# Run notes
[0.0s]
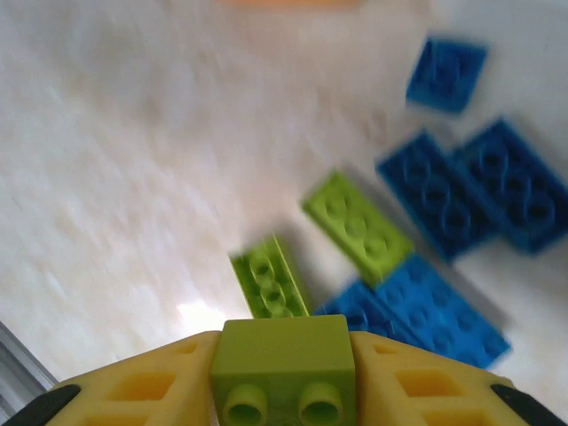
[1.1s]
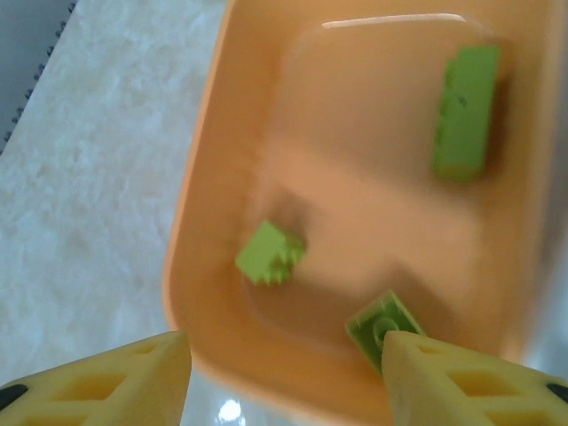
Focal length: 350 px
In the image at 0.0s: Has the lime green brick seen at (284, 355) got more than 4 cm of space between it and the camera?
Yes.

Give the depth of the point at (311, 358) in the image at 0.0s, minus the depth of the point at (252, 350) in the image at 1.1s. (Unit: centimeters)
-11.6

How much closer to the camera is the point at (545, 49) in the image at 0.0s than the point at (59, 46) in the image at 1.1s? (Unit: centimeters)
17.7

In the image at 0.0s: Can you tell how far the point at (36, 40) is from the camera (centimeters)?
29.4

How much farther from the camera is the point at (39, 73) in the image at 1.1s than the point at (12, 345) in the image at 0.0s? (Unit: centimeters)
15.5

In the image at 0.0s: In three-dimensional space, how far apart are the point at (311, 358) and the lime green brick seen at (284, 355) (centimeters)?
0.6

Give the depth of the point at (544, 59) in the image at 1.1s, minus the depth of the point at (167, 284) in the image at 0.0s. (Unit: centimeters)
-10.4

